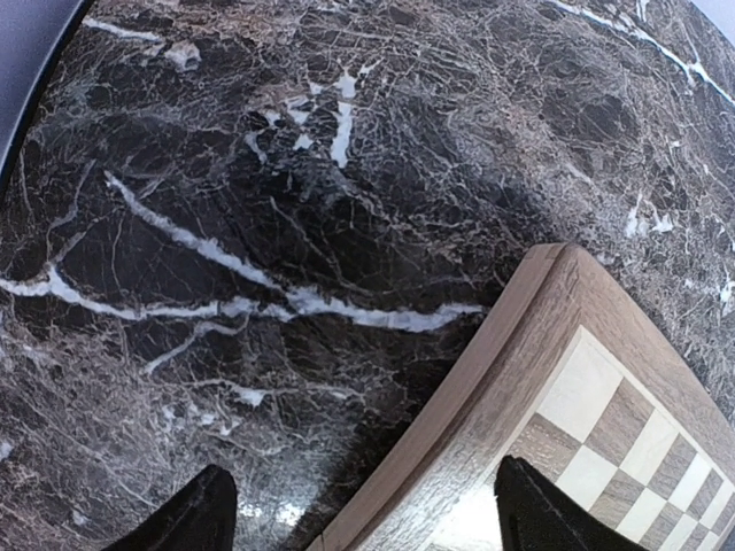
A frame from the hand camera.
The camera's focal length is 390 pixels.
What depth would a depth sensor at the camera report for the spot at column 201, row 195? About 13.2 centimetres.
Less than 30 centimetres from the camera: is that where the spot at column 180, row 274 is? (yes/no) Yes.
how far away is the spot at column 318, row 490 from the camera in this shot About 13.8 centimetres.
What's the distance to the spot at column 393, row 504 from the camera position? About 11.3 centimetres.
